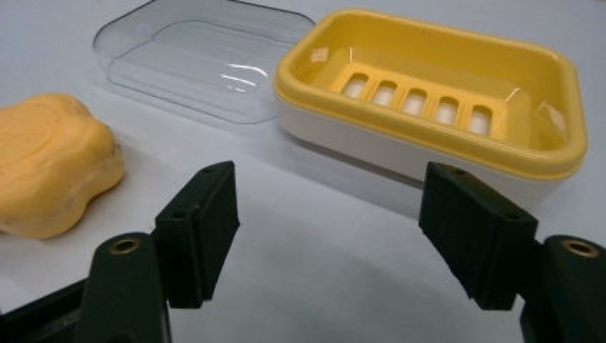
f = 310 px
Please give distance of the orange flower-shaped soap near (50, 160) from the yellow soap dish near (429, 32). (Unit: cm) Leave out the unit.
19
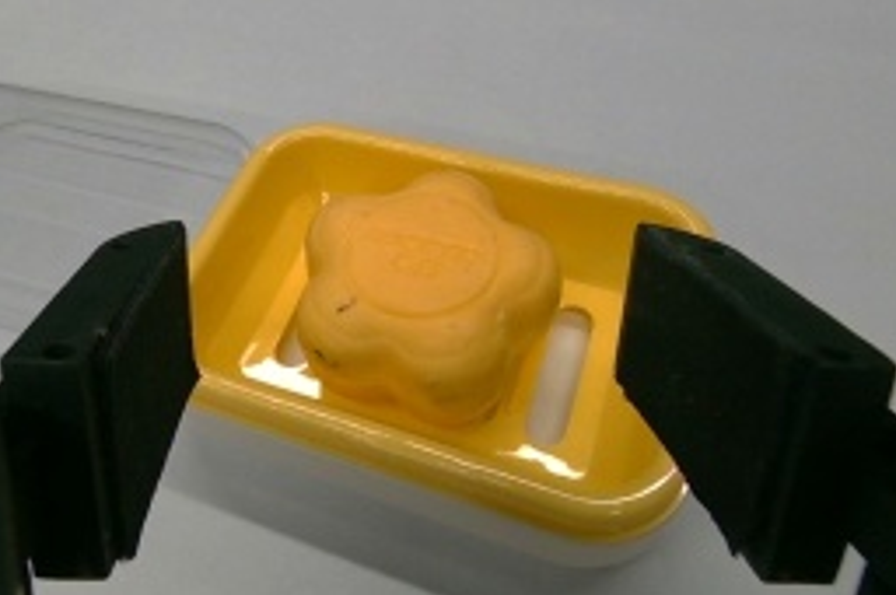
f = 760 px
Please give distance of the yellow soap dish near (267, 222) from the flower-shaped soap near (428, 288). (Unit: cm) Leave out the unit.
7
